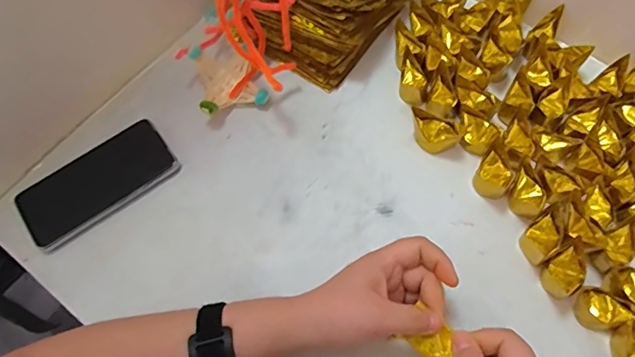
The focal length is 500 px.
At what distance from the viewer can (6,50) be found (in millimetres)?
469

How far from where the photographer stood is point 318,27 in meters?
0.554

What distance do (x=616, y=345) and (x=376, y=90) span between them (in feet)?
1.153

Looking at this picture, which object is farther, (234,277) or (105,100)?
(105,100)

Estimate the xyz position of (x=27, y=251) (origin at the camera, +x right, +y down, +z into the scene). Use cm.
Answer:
(-29.5, 7.5, 52.6)

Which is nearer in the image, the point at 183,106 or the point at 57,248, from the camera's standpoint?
the point at 57,248

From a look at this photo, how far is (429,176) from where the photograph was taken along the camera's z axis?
520 mm

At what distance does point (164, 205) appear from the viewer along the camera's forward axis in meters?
0.535

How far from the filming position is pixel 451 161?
525mm

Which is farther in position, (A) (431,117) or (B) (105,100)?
(B) (105,100)

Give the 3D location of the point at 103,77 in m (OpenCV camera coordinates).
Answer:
(-0.240, -0.113, 0.579)

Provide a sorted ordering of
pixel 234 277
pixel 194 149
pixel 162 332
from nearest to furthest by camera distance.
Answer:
pixel 162 332
pixel 234 277
pixel 194 149

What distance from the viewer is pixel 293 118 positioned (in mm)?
570

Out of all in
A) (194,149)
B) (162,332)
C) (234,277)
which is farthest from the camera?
(194,149)

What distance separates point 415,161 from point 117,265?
1.065ft

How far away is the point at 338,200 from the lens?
0.520 m

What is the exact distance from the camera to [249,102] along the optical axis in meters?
0.583

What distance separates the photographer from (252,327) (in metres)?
0.403

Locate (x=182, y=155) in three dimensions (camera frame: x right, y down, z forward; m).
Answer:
(-0.146, -0.025, 0.554)

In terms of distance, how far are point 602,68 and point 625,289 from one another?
0.242 meters

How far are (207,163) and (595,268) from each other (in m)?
0.406

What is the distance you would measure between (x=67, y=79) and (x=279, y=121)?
0.735 feet

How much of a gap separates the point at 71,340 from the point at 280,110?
30.9cm
